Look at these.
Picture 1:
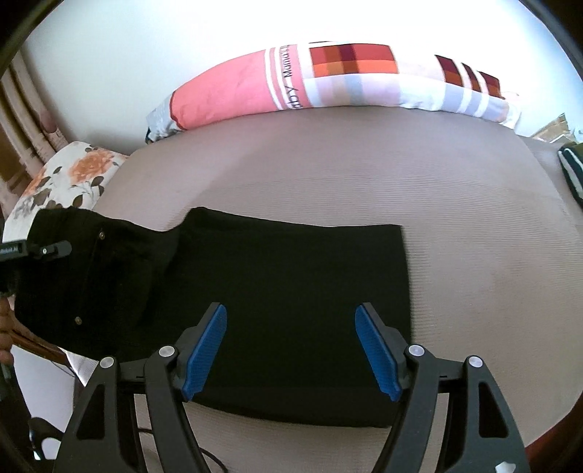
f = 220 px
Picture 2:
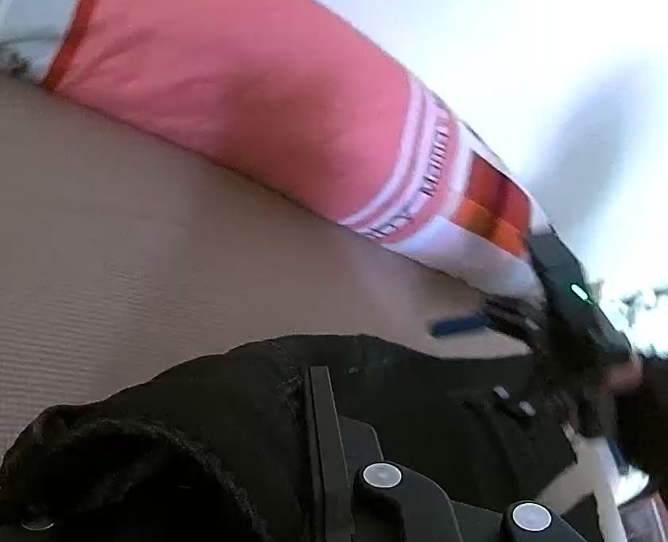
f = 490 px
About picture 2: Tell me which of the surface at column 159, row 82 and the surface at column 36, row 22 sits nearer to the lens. The surface at column 36, row 22
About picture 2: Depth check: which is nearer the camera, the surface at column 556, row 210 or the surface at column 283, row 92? The surface at column 283, row 92
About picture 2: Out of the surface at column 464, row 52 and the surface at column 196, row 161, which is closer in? The surface at column 196, row 161
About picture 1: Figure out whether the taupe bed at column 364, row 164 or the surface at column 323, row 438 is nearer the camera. The surface at column 323, row 438
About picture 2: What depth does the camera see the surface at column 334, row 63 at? 37.4 centimeters
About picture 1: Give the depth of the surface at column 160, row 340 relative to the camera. 21.9 centimeters
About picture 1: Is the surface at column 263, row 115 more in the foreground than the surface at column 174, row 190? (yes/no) No
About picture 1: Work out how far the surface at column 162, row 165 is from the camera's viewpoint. 45.5 centimeters
